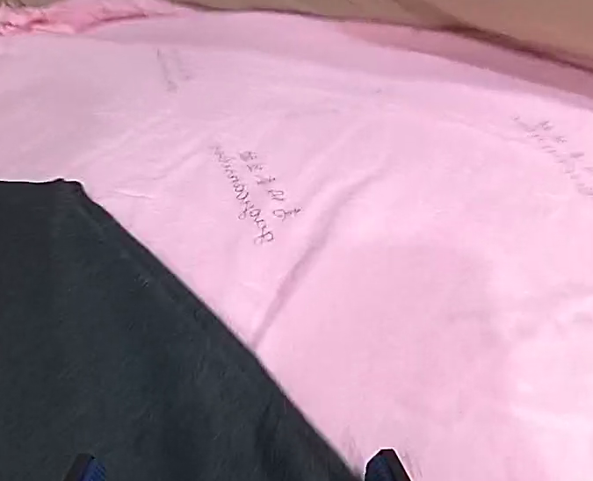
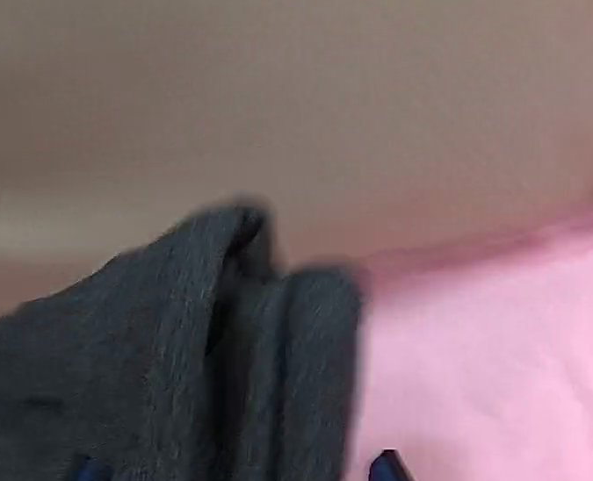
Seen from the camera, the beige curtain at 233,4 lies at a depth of 25 cm.
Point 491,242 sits 39 cm from the camera.
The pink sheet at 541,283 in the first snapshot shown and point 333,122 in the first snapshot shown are 19 cm apart.
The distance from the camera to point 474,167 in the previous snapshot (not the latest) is 32 cm.
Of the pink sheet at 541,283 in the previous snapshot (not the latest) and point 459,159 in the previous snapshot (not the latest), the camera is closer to the pink sheet at 541,283 in the previous snapshot (not the latest).
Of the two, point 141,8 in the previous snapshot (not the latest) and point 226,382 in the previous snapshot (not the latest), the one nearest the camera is point 226,382 in the previous snapshot (not the latest).
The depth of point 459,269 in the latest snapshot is 42 cm.
